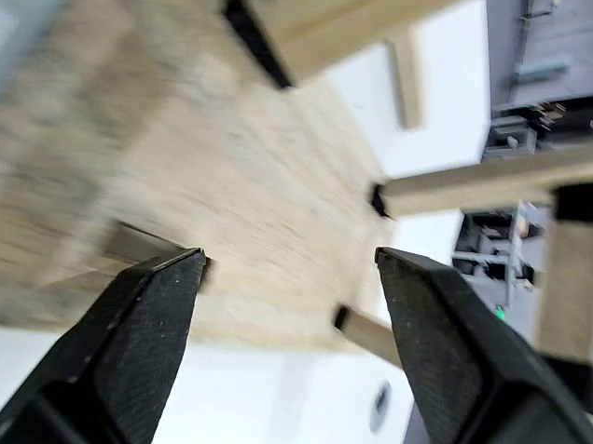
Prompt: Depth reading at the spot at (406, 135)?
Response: 31.1 centimeters

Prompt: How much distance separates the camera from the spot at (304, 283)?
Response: 17.5 centimeters

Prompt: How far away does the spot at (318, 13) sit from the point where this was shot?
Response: 11.3 centimeters

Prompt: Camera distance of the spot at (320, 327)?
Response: 19.4 centimeters

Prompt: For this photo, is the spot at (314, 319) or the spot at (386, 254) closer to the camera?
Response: the spot at (386, 254)

